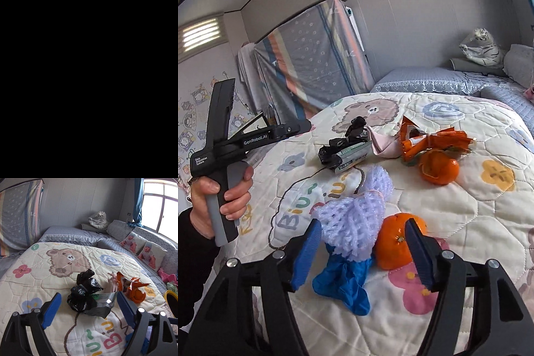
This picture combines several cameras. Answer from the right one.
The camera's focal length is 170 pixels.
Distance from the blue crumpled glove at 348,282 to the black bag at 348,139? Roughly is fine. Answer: 11 inches.
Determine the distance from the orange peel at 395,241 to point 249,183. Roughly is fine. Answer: 8 inches.
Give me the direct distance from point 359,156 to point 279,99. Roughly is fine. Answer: 101 inches.
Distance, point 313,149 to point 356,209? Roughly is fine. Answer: 11 inches.
